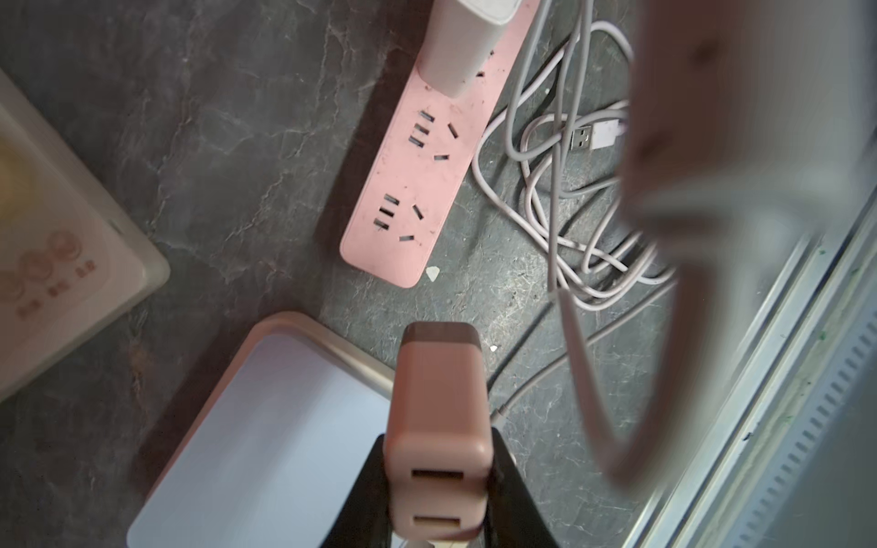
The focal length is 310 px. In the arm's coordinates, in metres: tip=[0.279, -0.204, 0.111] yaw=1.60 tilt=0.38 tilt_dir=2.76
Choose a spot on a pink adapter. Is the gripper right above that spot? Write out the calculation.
Pink adapter: pixel (439, 417)
Spot straight below the gripper: (435, 446)
Error right in the picture ≈ -0.002 m
Error up in the picture ≈ 0.020 m
Picture right, in the arm's axes = (cos(yaw), sin(yaw)) = (cos(1.60), sin(1.60)) = (-0.029, 1.000)
Picture up, in the arm's axes = (-sin(yaw), cos(yaw)) = (-1.000, -0.029)
Move = error right * picture right + error up * picture up = -0.002 * (-0.029, 1.000) + 0.020 * (-1.000, -0.029) = (-0.020, -0.003) m
Goal = tip + move = (0.279, -0.204) + (-0.020, -0.003) = (0.259, -0.207) m
Length of the move = sqrt((-0.020)^2 + (-0.003)^2) = 0.02022 m
Lined up (within 0.02 m)? 0.02022 >= 0.02, so no
